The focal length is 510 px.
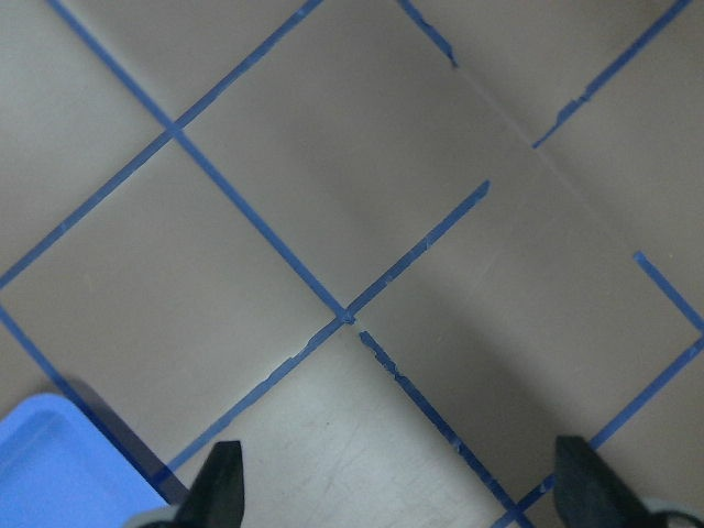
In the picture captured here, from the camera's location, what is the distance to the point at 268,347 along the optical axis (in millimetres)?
476

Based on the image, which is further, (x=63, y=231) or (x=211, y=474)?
(x=63, y=231)

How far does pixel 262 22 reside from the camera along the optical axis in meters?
0.485

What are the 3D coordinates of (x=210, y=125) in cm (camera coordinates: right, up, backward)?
(-13.7, 13.3, -48.3)

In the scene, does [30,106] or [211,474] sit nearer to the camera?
[211,474]

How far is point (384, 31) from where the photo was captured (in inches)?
19.01

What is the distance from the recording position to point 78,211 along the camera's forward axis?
0.482 meters

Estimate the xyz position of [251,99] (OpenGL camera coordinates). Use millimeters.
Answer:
(-98, 158, -483)

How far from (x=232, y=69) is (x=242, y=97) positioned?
0.028 metres

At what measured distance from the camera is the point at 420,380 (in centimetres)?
47.4

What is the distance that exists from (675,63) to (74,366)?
634mm

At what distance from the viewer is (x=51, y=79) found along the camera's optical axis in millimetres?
486

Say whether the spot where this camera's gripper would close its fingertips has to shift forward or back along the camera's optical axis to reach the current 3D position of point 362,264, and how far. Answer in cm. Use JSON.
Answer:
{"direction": "forward", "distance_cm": 31.7}

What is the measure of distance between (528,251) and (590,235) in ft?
0.194

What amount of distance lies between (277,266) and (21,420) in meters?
0.264

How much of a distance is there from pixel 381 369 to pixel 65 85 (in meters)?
0.403

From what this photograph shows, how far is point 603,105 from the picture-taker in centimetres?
47.8

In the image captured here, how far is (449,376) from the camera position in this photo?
1.553 feet

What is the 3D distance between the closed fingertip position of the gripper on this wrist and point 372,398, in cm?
32.0

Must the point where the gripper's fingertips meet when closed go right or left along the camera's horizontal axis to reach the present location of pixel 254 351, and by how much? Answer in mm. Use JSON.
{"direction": "left", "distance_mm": 106}

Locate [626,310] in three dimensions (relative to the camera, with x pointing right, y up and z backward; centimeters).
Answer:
(25.2, -4.2, -47.3)

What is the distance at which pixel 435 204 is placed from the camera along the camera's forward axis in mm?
478

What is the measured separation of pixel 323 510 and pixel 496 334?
0.228 metres

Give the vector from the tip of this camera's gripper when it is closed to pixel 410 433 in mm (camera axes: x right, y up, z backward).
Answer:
(39, -98, -312)
